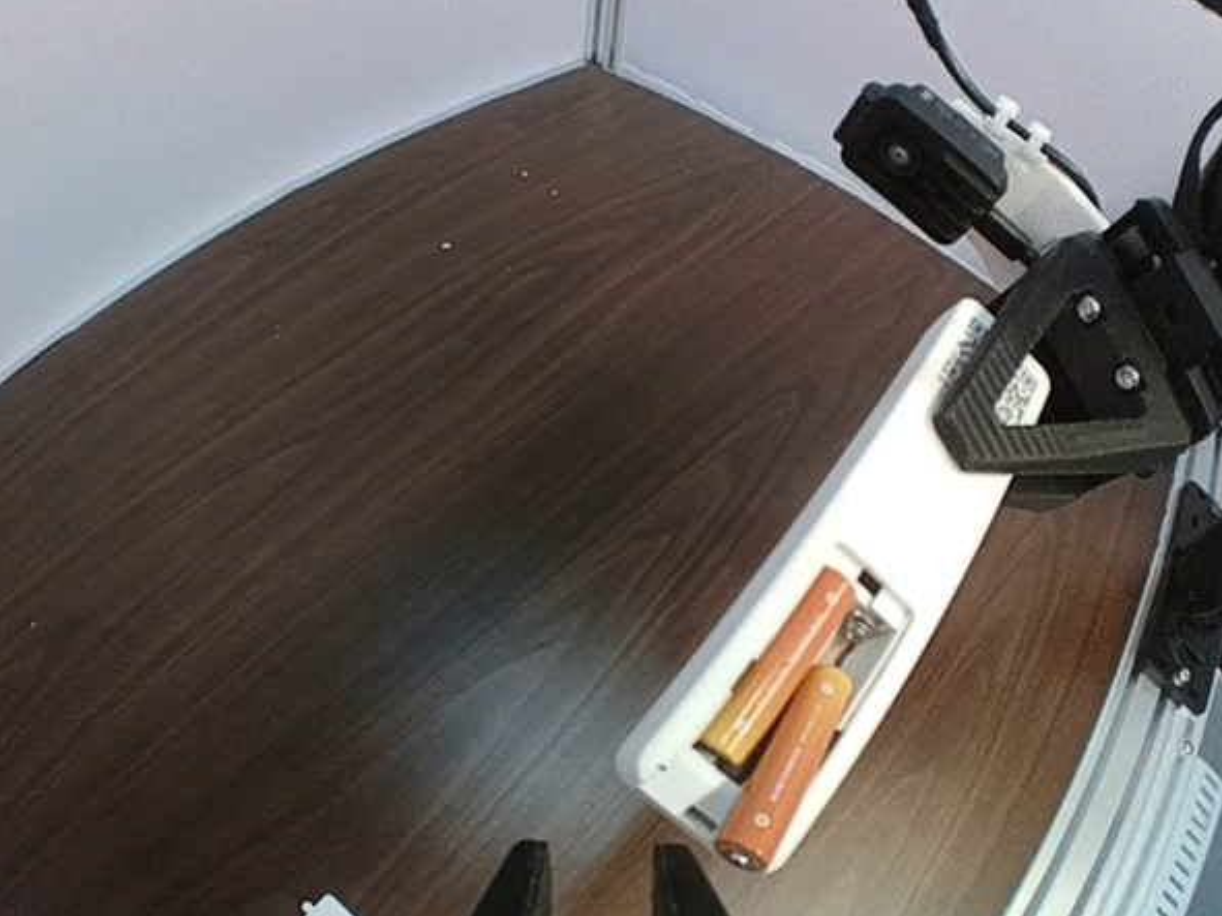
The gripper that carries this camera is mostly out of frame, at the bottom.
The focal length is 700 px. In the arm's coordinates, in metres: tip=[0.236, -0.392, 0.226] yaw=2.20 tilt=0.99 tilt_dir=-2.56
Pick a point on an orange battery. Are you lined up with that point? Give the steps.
Orange battery: pixel (757, 701)
Where the gripper would land if lowered vertically: (564, 891)
Error right in the picture ≈ 0.029 m
Error up in the picture ≈ 0.030 m
Picture right, in the arm's axes = (cos(yaw), sin(yaw)) = (cos(2.20), sin(2.20)) = (-0.589, 0.808)
Picture up, in the arm's axes = (-sin(yaw), cos(yaw)) = (-0.808, -0.589)
Move = error right * picture right + error up * picture up = 0.029 * (-0.589, 0.808) + 0.030 * (-0.808, -0.589) = (-0.041, 0.006) m
New position = tip + move = (0.236, -0.392) + (-0.041, 0.006) = (0.195, -0.386) m
Distance to move = sqrt((-0.041)^2 + 0.006^2) = 0.041 m
Lined up (within 0.02 m)? 0.041 >= 0.02, so no
